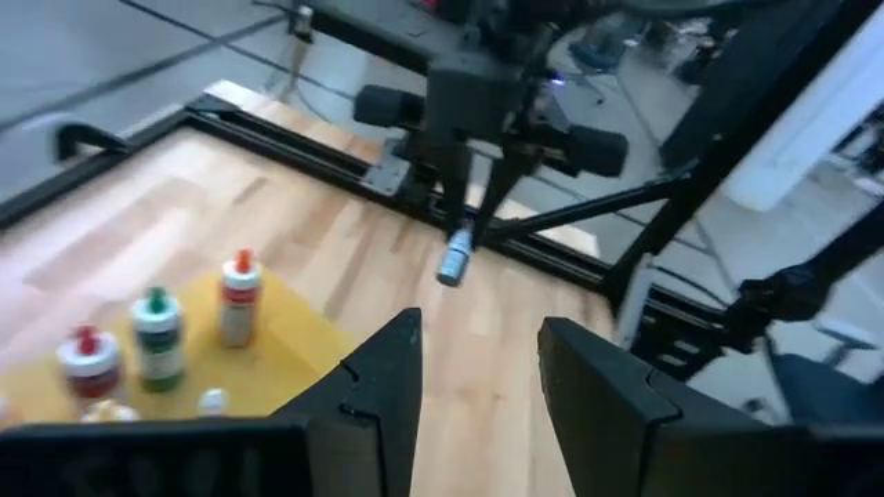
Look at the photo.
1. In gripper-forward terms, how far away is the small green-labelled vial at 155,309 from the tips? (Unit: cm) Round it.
Still 20 centimetres.
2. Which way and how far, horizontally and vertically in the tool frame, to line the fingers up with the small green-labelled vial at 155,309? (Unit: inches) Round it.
Move 9 inches to the left and 4 inches down.
